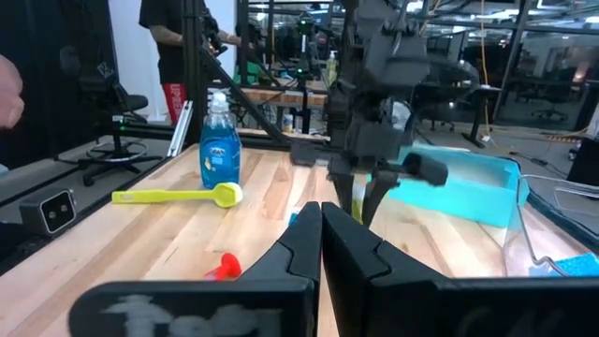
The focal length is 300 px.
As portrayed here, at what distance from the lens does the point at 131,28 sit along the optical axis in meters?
3.428

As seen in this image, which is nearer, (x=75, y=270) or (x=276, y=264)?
(x=276, y=264)

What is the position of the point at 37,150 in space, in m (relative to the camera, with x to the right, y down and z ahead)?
(-2.392, -0.166, 2.771)

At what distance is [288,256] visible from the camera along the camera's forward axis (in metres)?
0.068

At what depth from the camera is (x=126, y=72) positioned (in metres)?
3.552

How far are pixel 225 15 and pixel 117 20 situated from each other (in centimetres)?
123.8

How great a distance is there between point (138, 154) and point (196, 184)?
2524 millimetres

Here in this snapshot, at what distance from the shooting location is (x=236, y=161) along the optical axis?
0.529 m

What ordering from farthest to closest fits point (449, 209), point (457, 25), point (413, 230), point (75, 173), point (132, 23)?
point (457, 25) > point (132, 23) > point (75, 173) > point (449, 209) > point (413, 230)

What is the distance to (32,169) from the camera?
2689 mm

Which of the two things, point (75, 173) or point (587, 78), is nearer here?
point (75, 173)

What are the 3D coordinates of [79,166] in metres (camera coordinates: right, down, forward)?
(-1.966, -0.019, 2.710)

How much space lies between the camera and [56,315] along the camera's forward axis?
0.275 meters

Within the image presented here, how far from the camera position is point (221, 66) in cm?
74.2

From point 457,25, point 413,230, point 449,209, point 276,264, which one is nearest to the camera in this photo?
point 276,264

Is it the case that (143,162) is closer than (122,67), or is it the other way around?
(143,162)

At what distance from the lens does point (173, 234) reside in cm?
40.6

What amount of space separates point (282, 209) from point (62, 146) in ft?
11.305

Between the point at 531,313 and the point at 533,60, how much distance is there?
5.363 m

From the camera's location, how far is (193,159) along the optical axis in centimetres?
68.0

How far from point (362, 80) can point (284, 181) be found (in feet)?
1.050

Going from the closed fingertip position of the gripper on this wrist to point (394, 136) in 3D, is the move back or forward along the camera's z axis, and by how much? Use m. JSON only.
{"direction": "forward", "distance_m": 0.193}

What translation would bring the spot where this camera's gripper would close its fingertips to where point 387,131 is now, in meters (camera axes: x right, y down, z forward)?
(0.078, -0.055, 0.193)

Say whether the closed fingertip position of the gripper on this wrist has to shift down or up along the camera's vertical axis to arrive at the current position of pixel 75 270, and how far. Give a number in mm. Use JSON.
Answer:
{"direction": "down", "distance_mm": 93}

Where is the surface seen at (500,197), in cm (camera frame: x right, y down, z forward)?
(31.4, 4.5, 46.8)

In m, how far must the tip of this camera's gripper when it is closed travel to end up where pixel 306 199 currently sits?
0.426

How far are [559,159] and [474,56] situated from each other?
165.3 centimetres
